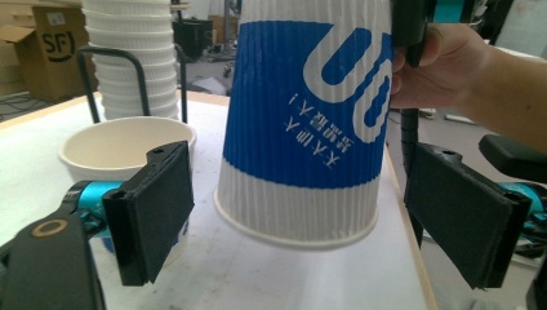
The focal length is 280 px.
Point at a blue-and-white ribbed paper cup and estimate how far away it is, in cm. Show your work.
Position in the image: (297, 191)
Opposite edges: (229, 112), (384, 128)
Span in pixels = √((384 − 229)² + (128 − 112)²) = 156 px
Physical span ≈ 5.8 cm
Distance from the camera = focal length × physical span / span in pixels = 280 × 5.8 / 156 = 10.4 cm
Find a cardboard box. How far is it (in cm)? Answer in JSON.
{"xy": [47, 43], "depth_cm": 201.7}
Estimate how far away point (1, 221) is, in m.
0.23
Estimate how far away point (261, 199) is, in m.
0.10
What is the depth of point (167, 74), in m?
0.29
